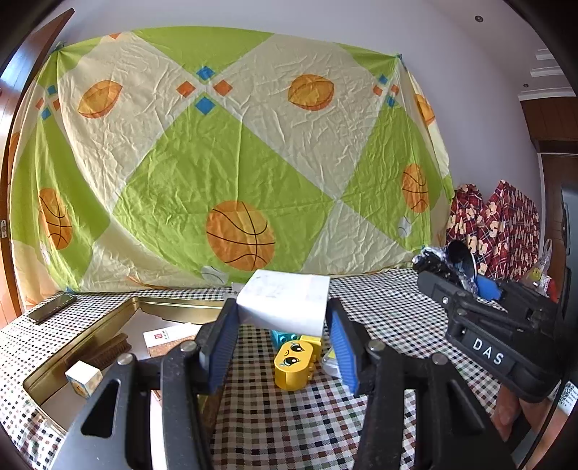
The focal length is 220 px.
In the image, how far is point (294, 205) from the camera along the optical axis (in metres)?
0.508

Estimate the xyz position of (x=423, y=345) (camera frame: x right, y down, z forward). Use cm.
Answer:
(21.2, 14.8, 26.0)

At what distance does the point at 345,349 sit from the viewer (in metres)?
0.079

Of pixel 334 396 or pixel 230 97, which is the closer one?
pixel 334 396

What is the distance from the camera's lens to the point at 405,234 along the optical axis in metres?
0.615

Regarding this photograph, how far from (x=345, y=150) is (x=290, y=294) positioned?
52.0 cm

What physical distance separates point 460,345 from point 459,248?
101 mm

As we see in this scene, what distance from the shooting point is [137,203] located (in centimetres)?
40.6

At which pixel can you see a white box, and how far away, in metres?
[285, 302], 0.110 metres

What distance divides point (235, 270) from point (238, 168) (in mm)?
230

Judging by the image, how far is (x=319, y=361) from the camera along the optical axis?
0.846 feet

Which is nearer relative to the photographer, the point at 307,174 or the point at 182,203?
the point at 182,203

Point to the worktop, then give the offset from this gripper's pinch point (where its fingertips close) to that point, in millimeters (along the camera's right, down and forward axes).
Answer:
(289, 416), offset (7, 131, 40)

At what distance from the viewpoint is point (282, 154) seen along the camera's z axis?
482mm

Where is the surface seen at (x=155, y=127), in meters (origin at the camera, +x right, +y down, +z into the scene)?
(-0.286, -0.270, 0.385)

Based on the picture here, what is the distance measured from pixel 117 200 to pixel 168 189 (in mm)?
131

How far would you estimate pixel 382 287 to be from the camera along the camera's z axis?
49.3cm

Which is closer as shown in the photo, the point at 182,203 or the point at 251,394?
the point at 251,394

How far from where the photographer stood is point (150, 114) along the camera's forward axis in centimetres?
37.4
